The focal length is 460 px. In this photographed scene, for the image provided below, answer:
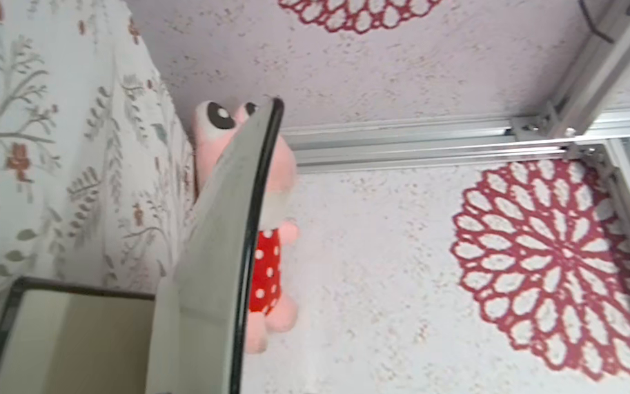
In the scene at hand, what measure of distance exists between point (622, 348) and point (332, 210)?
277 millimetres

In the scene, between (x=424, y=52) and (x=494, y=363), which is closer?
(x=424, y=52)

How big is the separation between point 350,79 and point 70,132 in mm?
317

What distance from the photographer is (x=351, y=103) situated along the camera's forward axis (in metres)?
0.495

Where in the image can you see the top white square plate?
(211, 258)

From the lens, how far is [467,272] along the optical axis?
19.70 inches

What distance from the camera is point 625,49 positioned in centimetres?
40.6

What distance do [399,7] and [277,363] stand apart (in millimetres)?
324

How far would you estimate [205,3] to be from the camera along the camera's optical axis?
1.177 feet

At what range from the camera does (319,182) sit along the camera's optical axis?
1.772 feet

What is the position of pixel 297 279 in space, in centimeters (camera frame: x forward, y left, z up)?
(49.6, 2.3, -7.9)

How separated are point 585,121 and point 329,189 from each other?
0.829 feet

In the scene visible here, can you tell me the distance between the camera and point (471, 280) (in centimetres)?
49.7

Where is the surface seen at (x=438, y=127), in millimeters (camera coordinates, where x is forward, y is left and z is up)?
(527, -128, 73)

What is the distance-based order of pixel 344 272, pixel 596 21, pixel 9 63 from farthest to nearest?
1. pixel 344 272
2. pixel 596 21
3. pixel 9 63

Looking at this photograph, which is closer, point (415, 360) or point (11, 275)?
point (11, 275)

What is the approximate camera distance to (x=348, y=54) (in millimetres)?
427

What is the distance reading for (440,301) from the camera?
489mm
